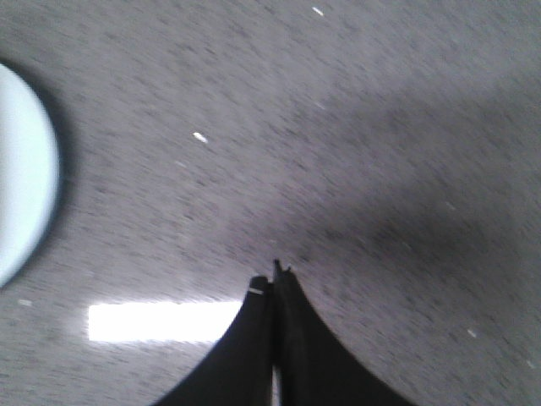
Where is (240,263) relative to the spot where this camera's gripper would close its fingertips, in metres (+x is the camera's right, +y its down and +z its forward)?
(-0.021, 0.015, 0.159)

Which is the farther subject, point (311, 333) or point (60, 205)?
point (60, 205)

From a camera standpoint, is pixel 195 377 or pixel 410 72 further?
pixel 410 72

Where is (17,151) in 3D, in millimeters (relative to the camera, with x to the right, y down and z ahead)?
(-174, -29, 292)

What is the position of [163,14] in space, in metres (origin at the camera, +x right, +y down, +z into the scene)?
(-0.074, -0.127, 0.300)

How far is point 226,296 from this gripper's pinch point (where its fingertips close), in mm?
165

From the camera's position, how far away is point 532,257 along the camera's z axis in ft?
0.87

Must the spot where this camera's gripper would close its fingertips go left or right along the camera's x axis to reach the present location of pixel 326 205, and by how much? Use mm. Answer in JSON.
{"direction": "right", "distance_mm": 36}

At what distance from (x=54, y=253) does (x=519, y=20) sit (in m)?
0.35

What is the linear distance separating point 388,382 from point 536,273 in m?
0.12

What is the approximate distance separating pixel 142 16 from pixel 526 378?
348 mm

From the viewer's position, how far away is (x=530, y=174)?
0.27 m

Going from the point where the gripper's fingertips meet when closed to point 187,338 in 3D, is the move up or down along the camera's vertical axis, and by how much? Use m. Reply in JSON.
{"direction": "down", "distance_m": 0.063}

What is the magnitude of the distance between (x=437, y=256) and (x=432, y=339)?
0.169 ft

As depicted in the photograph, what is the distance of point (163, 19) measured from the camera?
0.30m

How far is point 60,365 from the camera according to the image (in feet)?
0.91

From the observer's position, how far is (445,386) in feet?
0.85

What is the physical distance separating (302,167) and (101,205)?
141 millimetres

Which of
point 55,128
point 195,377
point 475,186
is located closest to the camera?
point 195,377

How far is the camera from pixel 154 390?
27.1 cm

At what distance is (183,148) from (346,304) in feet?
0.49

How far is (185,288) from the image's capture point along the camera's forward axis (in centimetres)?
27.7

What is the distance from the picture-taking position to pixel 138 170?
28.8cm

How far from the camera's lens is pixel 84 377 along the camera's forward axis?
27.5 centimetres

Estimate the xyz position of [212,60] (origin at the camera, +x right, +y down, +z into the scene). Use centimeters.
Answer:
(-3.9, -9.3, 29.3)

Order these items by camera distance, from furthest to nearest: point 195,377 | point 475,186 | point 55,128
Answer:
point 55,128, point 475,186, point 195,377
